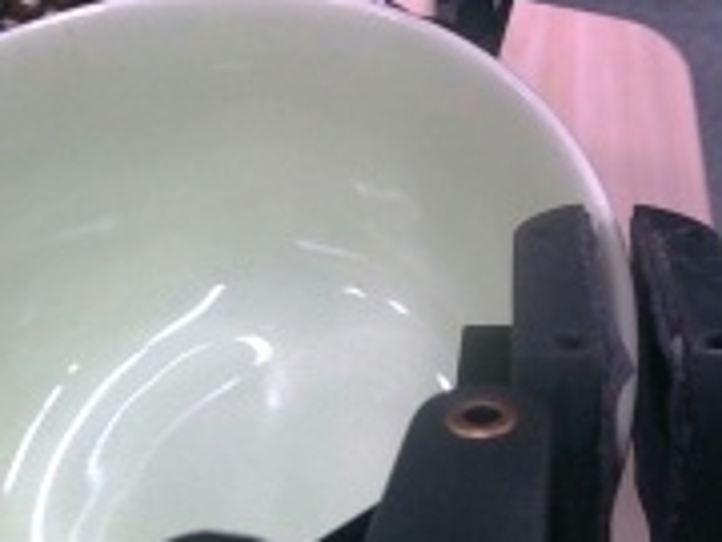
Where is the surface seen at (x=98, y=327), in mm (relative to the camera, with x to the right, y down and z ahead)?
(-49, 10, 180)

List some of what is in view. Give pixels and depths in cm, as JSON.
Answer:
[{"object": "green bowl", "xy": [78, 347], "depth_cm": 18.0}]

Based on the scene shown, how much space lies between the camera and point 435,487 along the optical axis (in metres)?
0.064

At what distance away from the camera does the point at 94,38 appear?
0.156 metres

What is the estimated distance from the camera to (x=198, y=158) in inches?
6.86

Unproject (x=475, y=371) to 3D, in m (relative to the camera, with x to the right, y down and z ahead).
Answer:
(0.011, 0.010, 0.085)

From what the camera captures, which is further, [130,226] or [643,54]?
[643,54]

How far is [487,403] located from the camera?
7.3 cm

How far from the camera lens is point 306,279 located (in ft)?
0.595

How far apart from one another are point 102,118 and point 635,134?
188 mm

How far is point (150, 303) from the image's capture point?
18.2 centimetres

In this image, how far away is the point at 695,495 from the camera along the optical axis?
0.242ft

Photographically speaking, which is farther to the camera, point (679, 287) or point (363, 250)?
point (363, 250)

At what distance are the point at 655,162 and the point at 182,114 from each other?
0.571 feet

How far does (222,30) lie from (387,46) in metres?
0.030

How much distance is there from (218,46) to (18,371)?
2.76 inches

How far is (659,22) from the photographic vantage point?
127.8cm

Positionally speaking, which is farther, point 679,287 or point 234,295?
point 234,295
